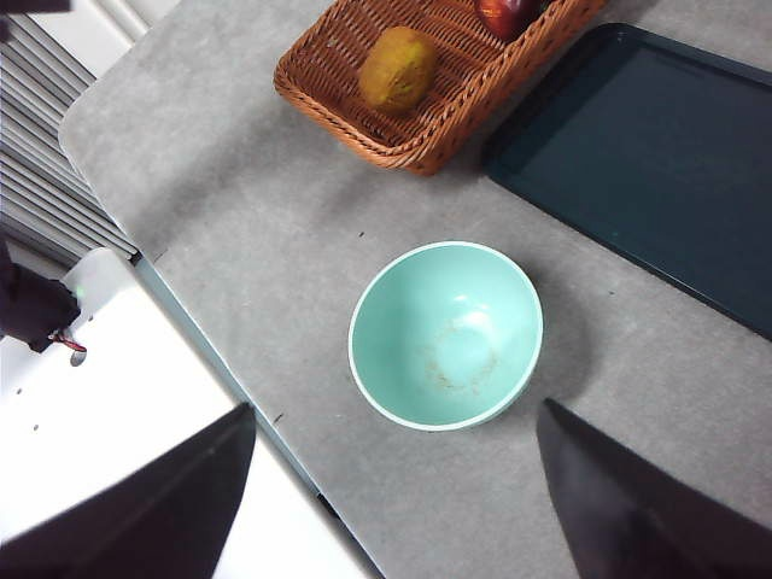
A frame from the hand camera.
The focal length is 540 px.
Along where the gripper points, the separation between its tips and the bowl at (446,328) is 24 cm.
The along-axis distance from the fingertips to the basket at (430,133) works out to 29 cm.
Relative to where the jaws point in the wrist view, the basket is 4 cm up.
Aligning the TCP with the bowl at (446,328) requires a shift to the right.
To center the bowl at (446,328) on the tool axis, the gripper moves 4 cm right and 9 cm down.
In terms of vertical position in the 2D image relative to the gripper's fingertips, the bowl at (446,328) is further up.
